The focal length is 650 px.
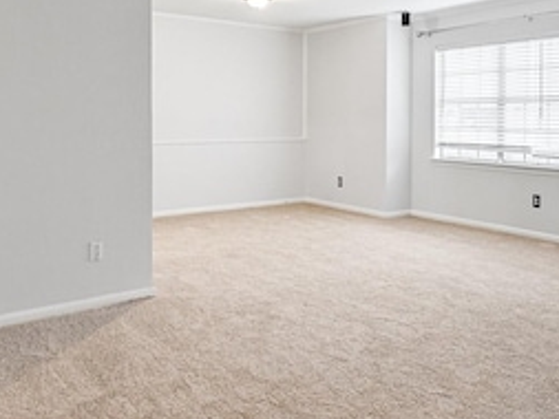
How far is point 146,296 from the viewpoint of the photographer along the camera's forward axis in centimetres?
433

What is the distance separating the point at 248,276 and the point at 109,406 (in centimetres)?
216

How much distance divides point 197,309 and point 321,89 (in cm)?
473

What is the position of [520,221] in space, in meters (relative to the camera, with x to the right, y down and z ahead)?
(2.38, 0.09, 6.40)

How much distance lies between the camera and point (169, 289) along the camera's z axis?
14.9 feet

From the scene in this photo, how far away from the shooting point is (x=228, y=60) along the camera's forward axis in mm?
7859

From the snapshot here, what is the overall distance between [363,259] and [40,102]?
9.53 ft

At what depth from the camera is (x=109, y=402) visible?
2.90 meters

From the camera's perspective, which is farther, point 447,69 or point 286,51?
point 286,51

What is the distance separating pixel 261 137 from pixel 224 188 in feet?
2.70

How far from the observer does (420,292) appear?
4.51 metres

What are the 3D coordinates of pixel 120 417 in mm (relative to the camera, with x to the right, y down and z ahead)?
(-639, 824, 2765)

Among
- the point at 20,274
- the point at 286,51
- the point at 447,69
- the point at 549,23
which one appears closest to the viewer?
the point at 20,274

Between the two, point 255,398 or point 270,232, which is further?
point 270,232

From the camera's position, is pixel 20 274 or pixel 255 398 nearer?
pixel 255 398

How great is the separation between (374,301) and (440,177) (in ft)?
10.6

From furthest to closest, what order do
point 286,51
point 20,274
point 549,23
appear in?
1. point 286,51
2. point 549,23
3. point 20,274

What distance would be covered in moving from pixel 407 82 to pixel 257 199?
2410 millimetres

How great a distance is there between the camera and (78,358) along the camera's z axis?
3360 mm

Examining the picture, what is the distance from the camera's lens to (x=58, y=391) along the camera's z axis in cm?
300

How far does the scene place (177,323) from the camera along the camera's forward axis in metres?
3.89

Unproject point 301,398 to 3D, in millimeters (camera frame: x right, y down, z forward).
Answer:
(99, 798, 2932)

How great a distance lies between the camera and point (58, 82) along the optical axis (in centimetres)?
376
